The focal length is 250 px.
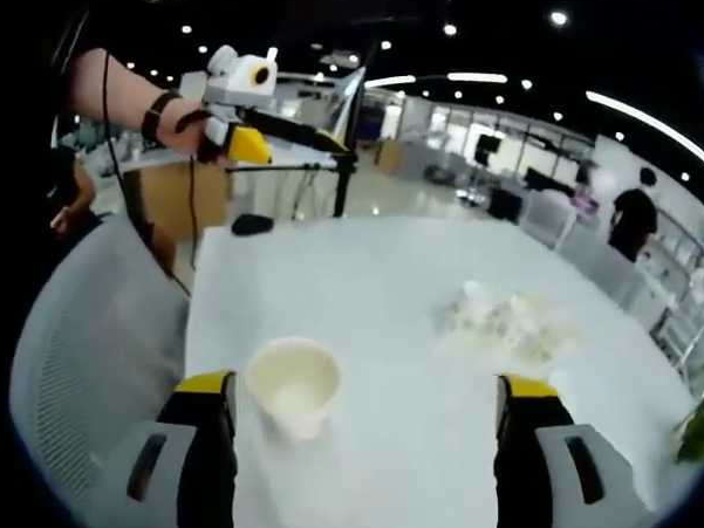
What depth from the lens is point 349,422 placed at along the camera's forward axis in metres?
0.223

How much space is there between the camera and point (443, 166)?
5.296m

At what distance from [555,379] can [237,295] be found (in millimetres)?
450

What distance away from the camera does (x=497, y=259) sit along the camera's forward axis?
2.054 ft

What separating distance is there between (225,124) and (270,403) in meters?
0.230

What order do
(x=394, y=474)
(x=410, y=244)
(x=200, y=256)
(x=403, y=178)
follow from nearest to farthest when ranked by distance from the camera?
(x=394, y=474)
(x=200, y=256)
(x=410, y=244)
(x=403, y=178)

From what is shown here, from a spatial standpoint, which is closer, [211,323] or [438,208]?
[211,323]

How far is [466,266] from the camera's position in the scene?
0.553 meters

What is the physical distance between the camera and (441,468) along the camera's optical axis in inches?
6.98

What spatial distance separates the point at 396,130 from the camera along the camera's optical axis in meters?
5.535

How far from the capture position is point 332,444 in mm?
198

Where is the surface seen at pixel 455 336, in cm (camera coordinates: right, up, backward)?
(15.6, -11.1, -34.5)

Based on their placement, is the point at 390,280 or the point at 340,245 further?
the point at 340,245

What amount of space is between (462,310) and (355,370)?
161 mm

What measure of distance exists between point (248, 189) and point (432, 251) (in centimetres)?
211.7

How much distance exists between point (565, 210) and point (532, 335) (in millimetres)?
2094

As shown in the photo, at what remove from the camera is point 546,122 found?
3.651 meters

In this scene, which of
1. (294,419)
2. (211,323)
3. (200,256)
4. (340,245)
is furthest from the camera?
(340,245)

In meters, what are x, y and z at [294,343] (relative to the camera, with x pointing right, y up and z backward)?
(-0.049, -0.067, -0.200)

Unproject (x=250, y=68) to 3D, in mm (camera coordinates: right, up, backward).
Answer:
(-109, 203, -182)

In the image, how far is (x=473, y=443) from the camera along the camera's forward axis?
7.93 inches

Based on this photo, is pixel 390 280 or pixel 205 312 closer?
pixel 205 312

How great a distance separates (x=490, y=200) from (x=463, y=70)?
2.680m
